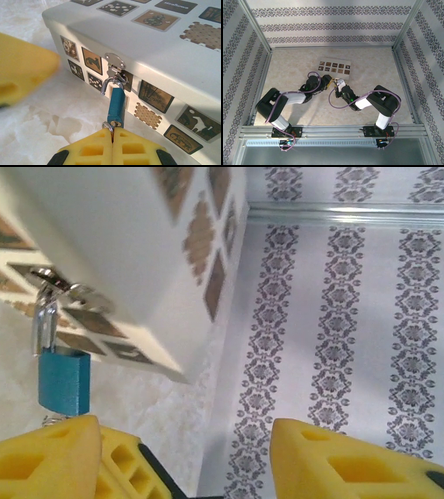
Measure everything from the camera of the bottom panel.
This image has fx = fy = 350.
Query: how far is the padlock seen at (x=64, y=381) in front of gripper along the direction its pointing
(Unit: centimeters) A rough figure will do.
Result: The forward offset of the padlock seen at (x=64, y=381) from the gripper's fingertips along the gripper's pointing direction is 4 cm.
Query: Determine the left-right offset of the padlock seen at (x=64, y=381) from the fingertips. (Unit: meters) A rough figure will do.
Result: Measured sideways from the fingers, the position of the padlock seen at (x=64, y=381) is 0.05 m left.
